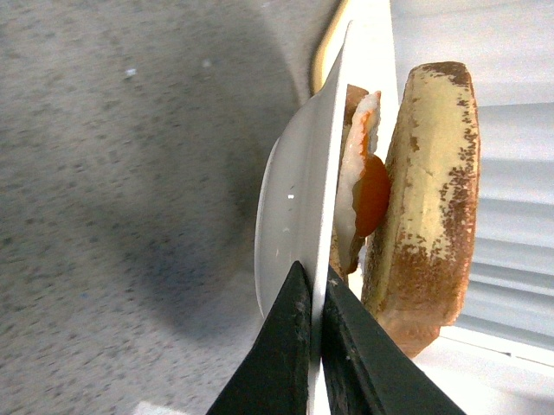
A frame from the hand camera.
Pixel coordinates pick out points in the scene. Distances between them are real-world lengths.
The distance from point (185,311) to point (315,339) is 10 centimetres.
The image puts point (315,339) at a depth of 8 centimetres.
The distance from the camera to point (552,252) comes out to 72 centimetres.
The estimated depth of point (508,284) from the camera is 87 centimetres.
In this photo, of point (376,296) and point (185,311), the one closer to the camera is point (376,296).
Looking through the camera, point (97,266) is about 13 centimetres away.
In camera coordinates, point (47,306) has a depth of 11 centimetres.
